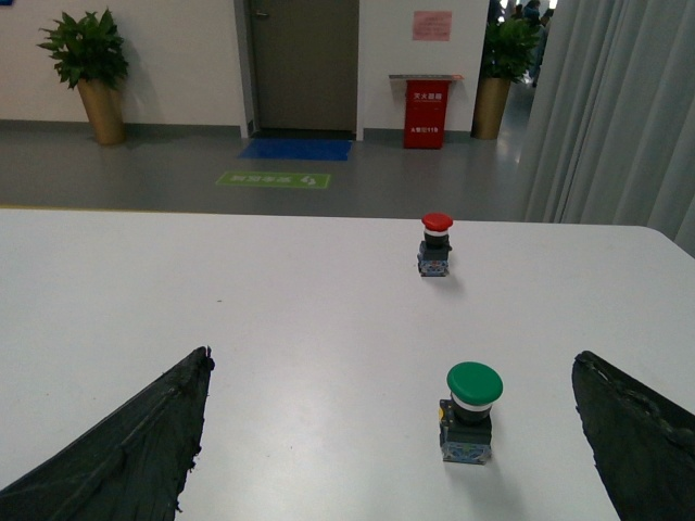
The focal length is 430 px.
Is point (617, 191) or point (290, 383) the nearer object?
point (290, 383)

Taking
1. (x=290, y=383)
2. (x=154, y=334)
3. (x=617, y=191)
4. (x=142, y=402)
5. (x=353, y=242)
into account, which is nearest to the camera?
(x=142, y=402)

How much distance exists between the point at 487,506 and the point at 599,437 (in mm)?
249

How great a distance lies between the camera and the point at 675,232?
101.1 cm

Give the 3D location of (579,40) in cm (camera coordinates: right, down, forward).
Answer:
(75.1, -73.4, 139.4)

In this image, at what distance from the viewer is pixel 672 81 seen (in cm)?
101.6

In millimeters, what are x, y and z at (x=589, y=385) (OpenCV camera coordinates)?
(52, 26, 93)

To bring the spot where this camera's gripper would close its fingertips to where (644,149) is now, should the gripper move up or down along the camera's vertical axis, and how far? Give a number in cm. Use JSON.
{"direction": "up", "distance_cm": 32.2}

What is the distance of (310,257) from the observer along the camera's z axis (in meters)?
0.593

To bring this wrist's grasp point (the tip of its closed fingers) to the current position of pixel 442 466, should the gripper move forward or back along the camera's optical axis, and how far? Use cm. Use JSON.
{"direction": "forward", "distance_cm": 22.2}

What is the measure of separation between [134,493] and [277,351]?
36.7cm

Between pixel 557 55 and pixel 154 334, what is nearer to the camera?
pixel 154 334

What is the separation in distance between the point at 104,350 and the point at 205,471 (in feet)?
0.629

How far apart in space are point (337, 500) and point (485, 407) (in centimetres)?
12.2

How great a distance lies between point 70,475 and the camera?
61 mm

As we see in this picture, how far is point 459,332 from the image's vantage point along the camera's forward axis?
45.8 cm

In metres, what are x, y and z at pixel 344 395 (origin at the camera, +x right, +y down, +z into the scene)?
(-0.003, 0.115, 0.382)

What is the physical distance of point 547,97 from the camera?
160.4 centimetres

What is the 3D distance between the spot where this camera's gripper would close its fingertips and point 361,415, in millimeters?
283

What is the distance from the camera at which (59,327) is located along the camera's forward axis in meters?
0.463

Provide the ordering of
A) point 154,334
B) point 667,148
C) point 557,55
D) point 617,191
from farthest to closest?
point 557,55 > point 617,191 > point 667,148 > point 154,334

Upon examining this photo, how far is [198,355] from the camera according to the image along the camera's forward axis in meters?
0.094

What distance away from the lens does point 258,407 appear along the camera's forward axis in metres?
0.370

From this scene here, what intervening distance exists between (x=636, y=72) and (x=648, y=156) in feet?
0.789

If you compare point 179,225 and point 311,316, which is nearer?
point 311,316

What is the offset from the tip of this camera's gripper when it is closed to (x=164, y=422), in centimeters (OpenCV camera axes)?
(-4.1, 0.6, -2.4)

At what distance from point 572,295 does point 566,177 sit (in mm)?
1184
